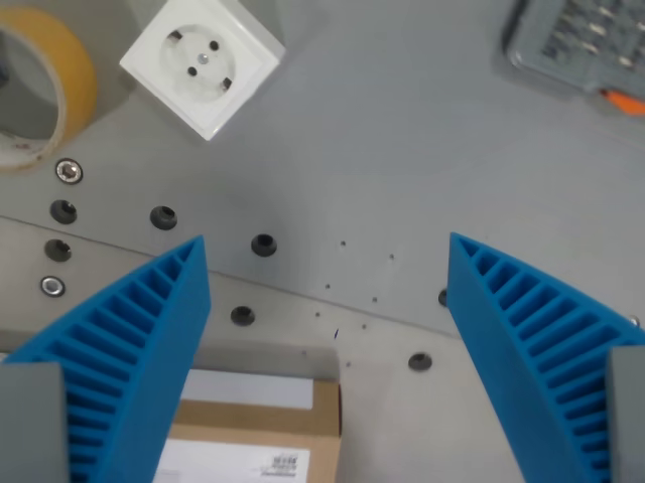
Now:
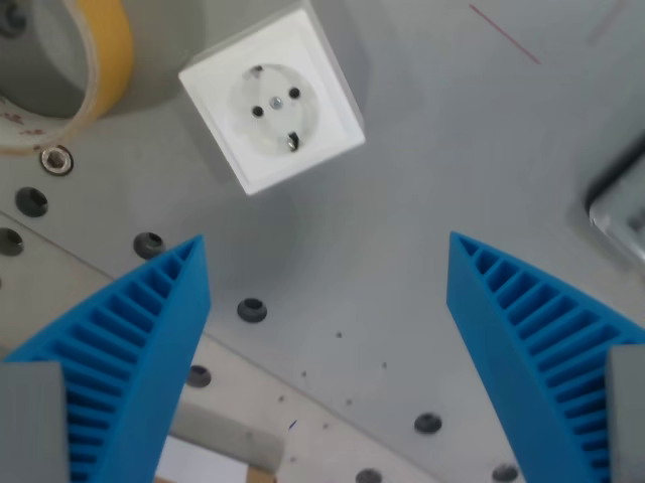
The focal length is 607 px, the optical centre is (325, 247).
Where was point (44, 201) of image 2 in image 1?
[74, 209]
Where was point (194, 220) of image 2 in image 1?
[188, 184]
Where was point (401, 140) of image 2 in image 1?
[325, 56]
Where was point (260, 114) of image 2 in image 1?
[195, 72]
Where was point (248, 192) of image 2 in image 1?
[207, 138]
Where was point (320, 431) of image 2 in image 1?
[362, 332]
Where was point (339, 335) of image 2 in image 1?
[342, 243]
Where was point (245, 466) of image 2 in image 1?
[310, 381]
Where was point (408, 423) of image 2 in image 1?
[433, 301]
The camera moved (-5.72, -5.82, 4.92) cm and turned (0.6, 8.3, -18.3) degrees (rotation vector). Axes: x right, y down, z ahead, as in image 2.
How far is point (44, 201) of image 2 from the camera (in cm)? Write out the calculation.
In image 1: (74, 209)
Lens distortion: small
Corrected for the turn = (74, 209) rotated by (-0.6, -8.3, 18.3) degrees = (-8, 116)
Parallax in y = 116 − 201 = -85 px
Pixels from centre = 116 − 247 = -131 px
Depth = (focal length × move down − pixels from centre × move ahead) / parallax = (607 × (-5.82) − (-131) × 4.92) / (-85) = (-3532.74 − (-644.52)) / (-85) = -2888.22 / (-85) = 34.0 cm
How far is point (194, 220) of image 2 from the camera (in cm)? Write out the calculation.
In image 1: (188, 184)
Lens distortion: small
Corrected for the turn = (188, 184) rotated by (-0.6, -8.3, 18.3) degrees = (121, 132)
Parallax in y = 132 − 220 = -88 px
Pixels from centre = 132 − 247 = -115 px
Depth = (focal length × move down − pixels from centre × move ahead) / parallax = (607 × (-5.82) − (-115) × 4.92) / (-88) = (-3532.74 − (-565.8)) / (-88) = -2966.94 / (-88) = 33.7 cm
